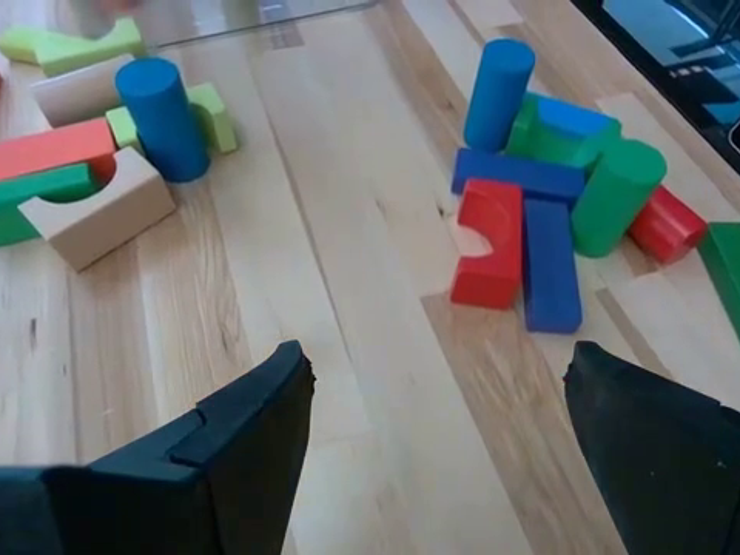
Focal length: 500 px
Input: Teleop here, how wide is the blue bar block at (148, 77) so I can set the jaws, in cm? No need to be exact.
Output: To grasp the blue bar block at (148, 77), the gripper must open about 3cm.
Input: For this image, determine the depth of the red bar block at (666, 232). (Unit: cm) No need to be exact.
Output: The camera is separated from the red bar block at (666, 232) by 26cm.
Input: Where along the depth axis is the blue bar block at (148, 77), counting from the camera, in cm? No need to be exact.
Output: The z-distance from the camera to the blue bar block at (148, 77) is 24cm.
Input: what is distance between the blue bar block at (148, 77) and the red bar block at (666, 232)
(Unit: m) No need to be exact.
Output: The distance from the blue bar block at (148, 77) to the red bar block at (666, 232) is 0.27m.
